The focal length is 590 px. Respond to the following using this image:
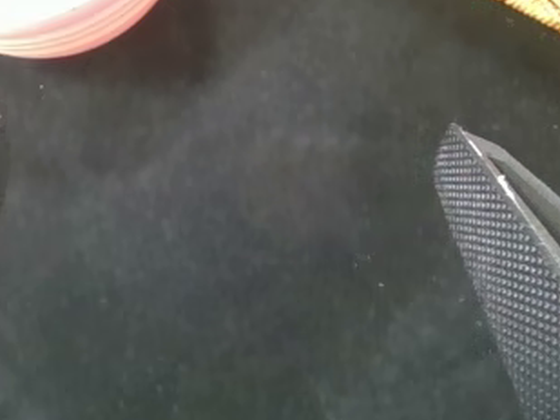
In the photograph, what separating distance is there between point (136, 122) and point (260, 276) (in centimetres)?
9.5

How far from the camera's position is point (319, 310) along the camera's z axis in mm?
249

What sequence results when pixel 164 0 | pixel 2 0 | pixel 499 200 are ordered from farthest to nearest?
pixel 164 0
pixel 2 0
pixel 499 200

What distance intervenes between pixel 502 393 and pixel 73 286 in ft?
0.58

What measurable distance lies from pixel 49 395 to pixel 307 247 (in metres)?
0.13

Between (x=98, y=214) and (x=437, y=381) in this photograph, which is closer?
(x=437, y=381)

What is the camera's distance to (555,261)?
0.10 meters

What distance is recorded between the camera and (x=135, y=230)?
0.26m

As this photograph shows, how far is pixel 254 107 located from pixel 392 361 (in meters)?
0.12

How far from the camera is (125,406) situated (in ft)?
0.79

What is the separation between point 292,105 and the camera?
0.904 ft

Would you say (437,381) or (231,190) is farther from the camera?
(231,190)

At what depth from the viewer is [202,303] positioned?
0.25m

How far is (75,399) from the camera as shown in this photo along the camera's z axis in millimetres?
241

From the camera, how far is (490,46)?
0.28m

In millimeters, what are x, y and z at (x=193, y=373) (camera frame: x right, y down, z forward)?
(-36, 67, 243)

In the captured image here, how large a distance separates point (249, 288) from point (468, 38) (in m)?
0.15

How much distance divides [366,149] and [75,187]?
0.14m

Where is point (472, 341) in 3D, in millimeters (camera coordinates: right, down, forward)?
(72, 50, 244)

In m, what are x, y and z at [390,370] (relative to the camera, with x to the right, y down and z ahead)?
(0.041, 0.061, 0.242)

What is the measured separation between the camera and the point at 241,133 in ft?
0.90

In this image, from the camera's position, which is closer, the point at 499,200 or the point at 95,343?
the point at 499,200

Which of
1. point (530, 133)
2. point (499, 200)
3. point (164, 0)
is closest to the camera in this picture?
point (499, 200)
